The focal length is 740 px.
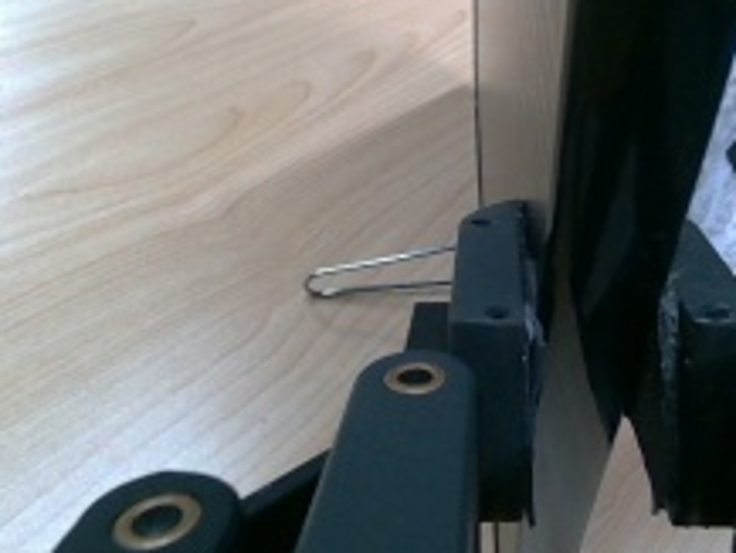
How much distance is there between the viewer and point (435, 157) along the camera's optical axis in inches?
14.24

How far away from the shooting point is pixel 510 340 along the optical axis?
79mm

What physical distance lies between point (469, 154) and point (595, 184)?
1.004 ft

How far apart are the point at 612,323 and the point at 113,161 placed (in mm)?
279

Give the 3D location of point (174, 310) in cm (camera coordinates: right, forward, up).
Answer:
(-6.8, 28.4, -1.2)

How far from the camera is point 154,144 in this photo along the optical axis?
0.331 metres

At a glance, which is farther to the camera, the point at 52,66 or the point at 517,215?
the point at 52,66

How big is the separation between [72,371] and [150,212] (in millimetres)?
73

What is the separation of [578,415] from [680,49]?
0.048 m

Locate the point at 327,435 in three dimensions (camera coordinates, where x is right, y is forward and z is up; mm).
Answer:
(-13, 265, -56)

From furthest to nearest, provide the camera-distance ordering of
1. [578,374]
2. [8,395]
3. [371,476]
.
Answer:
[8,395]
[578,374]
[371,476]

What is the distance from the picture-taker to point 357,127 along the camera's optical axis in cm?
36.4

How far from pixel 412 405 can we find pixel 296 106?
1.013 feet

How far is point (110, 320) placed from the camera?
277 mm

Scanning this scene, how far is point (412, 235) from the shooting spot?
329 mm

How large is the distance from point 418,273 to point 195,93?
0.135m

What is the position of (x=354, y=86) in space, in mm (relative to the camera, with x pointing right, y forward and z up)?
(-6, 382, 97)

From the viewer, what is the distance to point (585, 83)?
0.062 metres

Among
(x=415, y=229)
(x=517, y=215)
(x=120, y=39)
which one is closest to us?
(x=517, y=215)

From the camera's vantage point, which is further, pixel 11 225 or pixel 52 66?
pixel 52 66

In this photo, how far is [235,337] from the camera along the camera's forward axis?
0.924 feet

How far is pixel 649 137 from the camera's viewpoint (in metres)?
0.063
